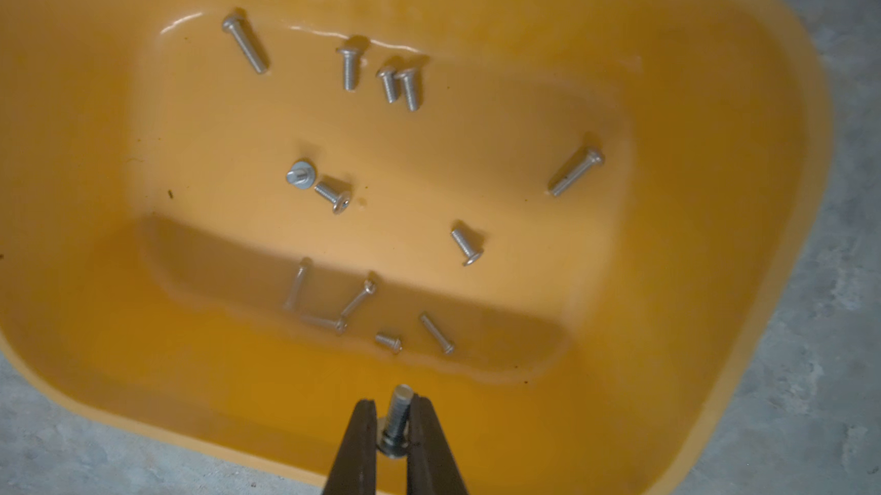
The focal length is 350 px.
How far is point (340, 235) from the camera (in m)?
0.171
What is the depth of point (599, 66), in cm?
13.6
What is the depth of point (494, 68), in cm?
14.6
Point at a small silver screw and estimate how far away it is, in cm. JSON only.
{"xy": [424, 317], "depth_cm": 17.4}
